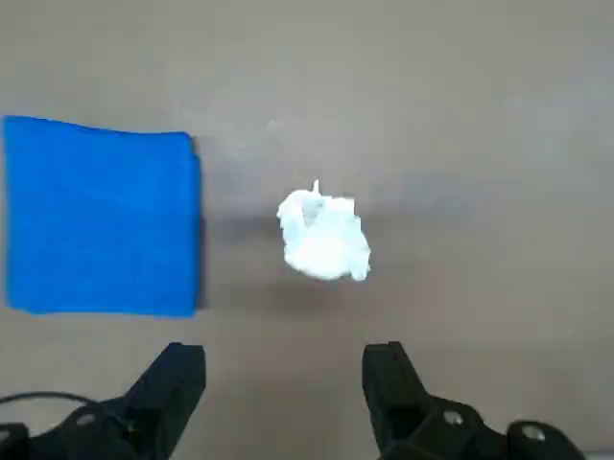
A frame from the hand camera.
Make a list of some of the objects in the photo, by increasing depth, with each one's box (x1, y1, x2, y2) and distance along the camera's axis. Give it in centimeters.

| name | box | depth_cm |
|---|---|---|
| folded blue cloth | [4, 116, 200, 316] | 35.3 |
| crumpled white tissue | [277, 180, 370, 281] | 36.6 |

